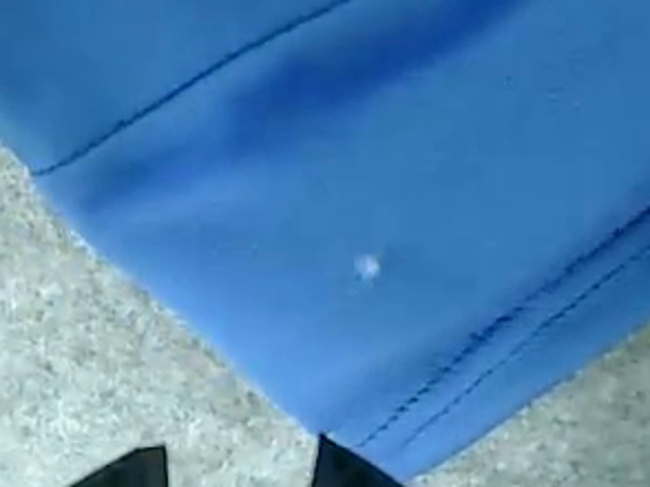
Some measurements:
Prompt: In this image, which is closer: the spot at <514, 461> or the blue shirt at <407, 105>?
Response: The blue shirt at <407, 105>

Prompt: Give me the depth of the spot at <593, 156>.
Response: 16.4cm

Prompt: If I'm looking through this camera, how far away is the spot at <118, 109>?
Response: 15.0cm

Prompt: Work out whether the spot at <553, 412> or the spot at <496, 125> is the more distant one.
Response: The spot at <553, 412>

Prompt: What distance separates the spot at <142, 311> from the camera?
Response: 18.6cm

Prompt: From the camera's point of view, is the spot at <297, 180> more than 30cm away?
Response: No

